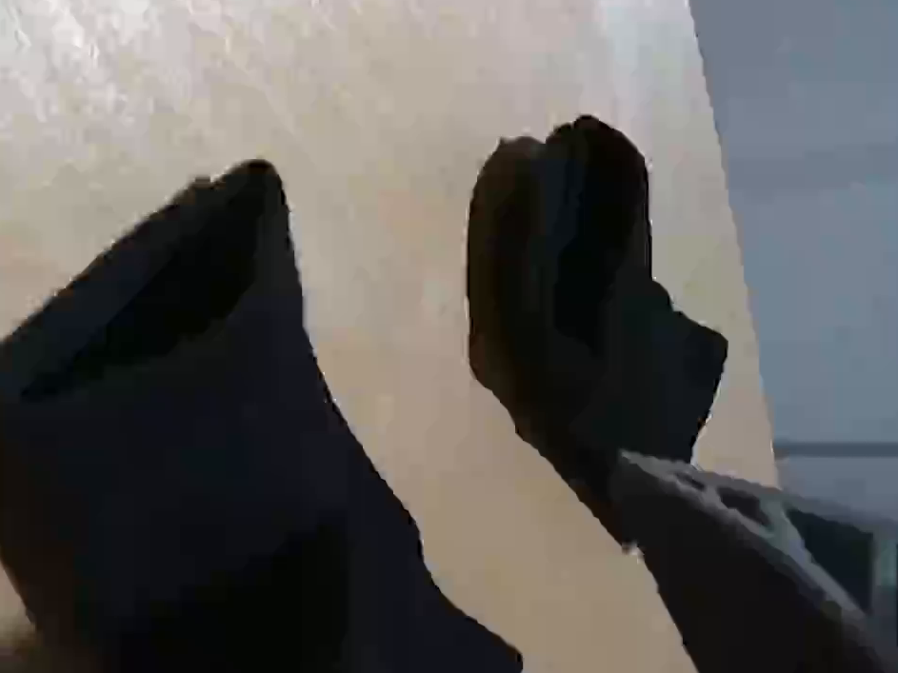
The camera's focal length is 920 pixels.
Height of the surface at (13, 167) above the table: 0.000 meters
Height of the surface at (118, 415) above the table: 0.015 meters
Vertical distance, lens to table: 0.113 meters
